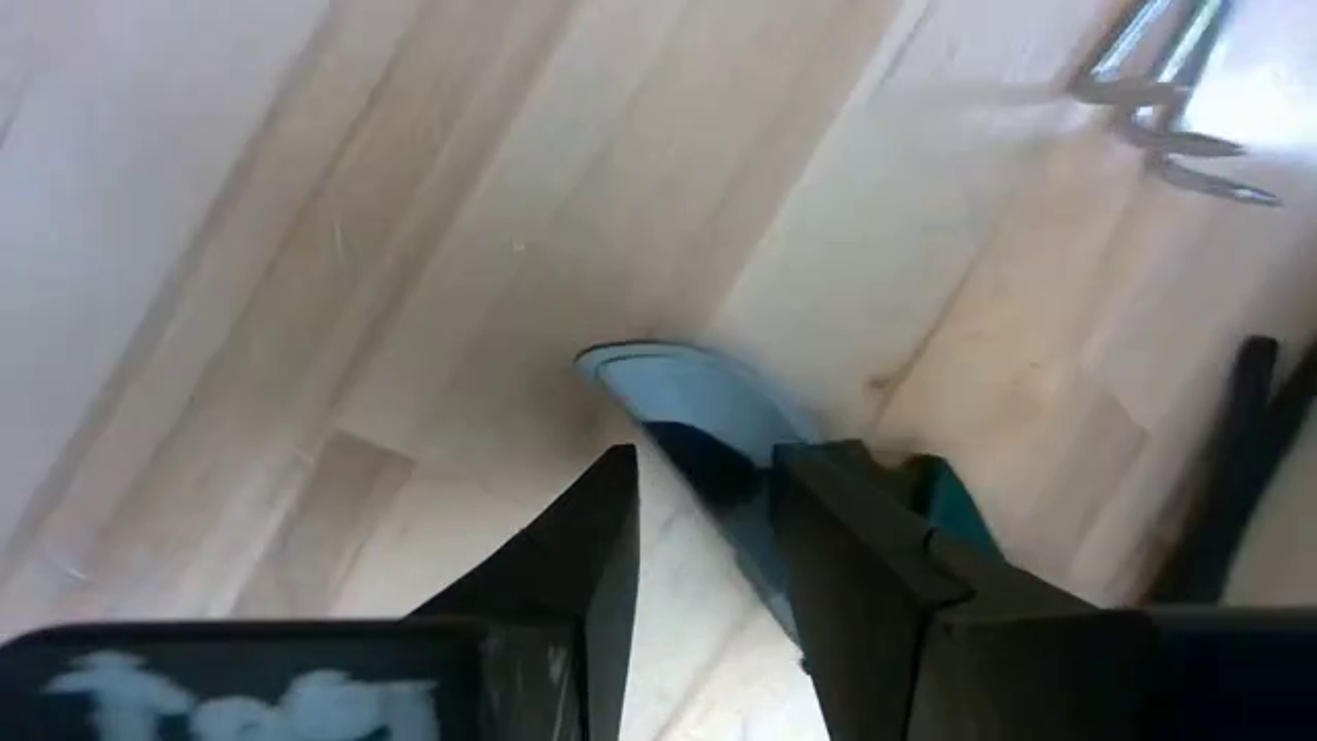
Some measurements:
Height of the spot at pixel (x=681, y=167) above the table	0.0 inches
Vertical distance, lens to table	3.9 inches
